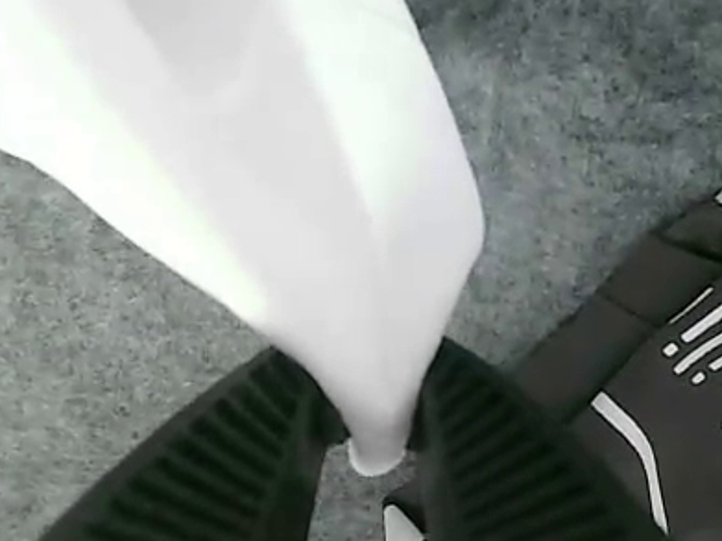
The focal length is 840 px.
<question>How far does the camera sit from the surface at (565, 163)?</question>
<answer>About 200 mm.</answer>
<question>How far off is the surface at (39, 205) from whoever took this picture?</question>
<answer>About 209 mm.</answer>
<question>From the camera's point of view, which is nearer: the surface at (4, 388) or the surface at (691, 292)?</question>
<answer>The surface at (691, 292).</answer>
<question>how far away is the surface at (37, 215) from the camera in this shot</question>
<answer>About 210 mm.</answer>
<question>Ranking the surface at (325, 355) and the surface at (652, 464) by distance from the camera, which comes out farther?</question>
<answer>The surface at (652, 464).</answer>
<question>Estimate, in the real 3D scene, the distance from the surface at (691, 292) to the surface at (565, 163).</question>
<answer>About 42 mm.</answer>
